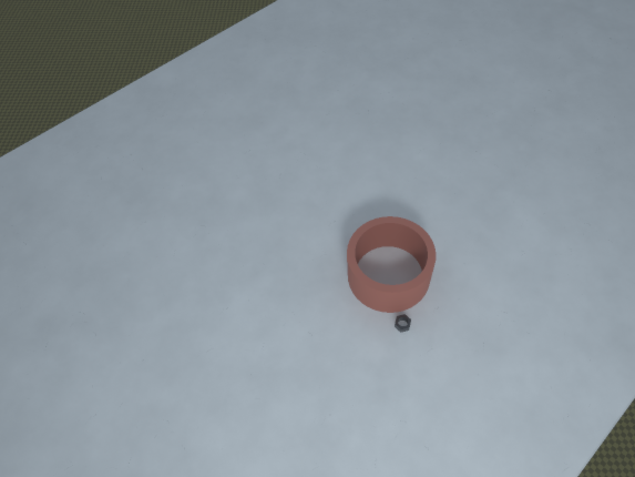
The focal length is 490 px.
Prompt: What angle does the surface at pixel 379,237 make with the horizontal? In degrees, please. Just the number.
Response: 90

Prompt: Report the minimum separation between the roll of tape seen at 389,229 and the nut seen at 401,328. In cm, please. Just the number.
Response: 0.7

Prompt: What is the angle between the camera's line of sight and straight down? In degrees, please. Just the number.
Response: 34

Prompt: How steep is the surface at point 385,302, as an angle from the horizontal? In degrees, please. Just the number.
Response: 90

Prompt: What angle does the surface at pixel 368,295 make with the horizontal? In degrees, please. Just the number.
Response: 90

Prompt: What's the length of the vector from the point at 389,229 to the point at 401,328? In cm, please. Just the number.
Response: 11.1

